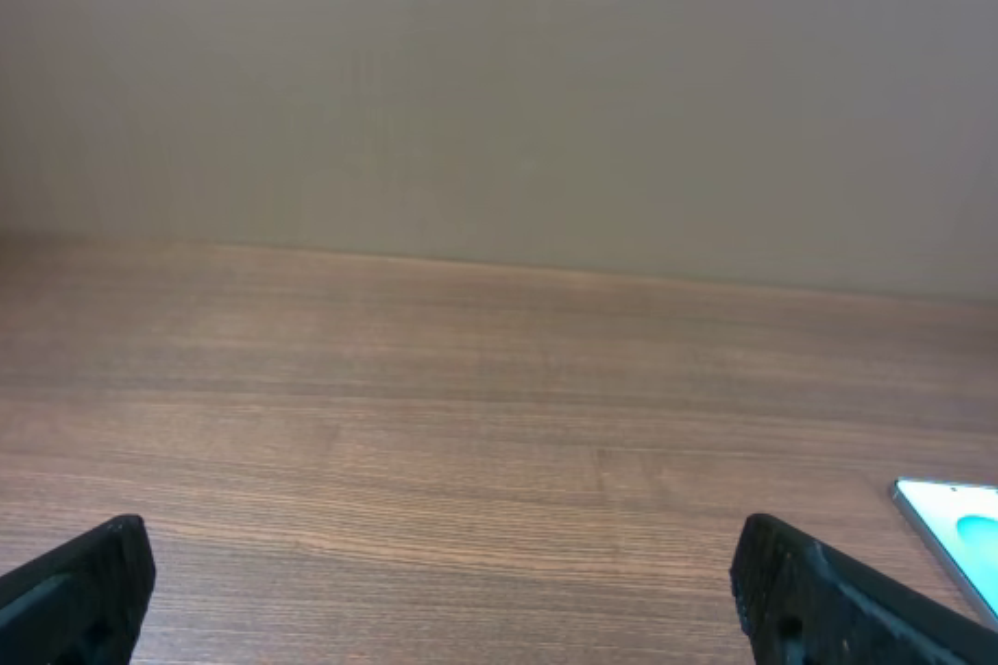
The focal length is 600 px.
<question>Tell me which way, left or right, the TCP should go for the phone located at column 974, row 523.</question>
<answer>right</answer>
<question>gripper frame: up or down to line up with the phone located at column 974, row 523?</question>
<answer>down</answer>
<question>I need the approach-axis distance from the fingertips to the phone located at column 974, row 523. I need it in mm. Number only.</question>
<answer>182</answer>
